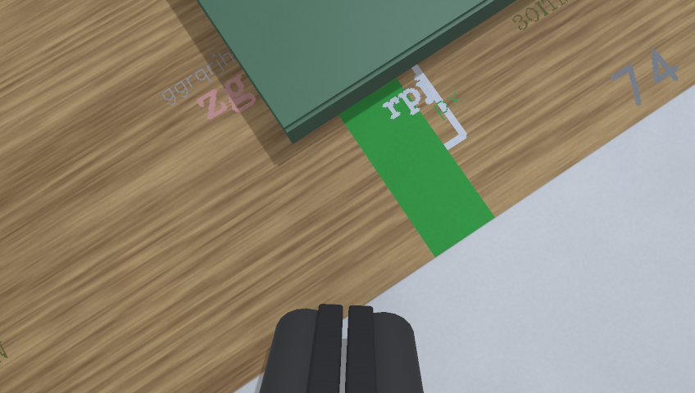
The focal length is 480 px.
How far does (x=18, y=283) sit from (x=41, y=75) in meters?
0.051

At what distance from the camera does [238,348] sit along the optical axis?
10.8cm

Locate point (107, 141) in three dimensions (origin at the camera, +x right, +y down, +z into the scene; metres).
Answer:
(-0.058, -0.013, 0.116)

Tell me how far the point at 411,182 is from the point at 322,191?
0.83 inches

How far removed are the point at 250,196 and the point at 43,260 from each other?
0.050 metres

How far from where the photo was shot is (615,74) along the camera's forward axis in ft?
0.383

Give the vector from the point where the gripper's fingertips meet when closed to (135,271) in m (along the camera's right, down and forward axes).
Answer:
(-0.048, -0.013, 0.011)

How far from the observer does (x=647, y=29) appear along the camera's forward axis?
0.389 feet

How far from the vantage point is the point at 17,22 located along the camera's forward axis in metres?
0.121

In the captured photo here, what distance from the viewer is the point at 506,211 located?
112 millimetres

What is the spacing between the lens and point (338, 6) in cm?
10.9

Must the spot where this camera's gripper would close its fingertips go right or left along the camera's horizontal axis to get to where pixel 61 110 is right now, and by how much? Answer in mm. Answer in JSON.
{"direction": "left", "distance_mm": 69}

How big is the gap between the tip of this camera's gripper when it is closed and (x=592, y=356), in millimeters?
56

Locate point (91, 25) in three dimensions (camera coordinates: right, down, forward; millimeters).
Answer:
(-64, -43, 120)

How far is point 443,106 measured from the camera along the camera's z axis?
0.381 ft

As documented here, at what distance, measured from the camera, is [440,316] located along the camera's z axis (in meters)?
0.109

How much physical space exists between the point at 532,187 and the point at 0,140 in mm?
128

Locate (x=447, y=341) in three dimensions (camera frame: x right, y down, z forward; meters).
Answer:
(0.022, 0.033, 0.108)

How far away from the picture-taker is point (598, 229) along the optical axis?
11.1 cm

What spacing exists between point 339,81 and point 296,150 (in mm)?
20

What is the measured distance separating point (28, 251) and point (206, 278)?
42mm
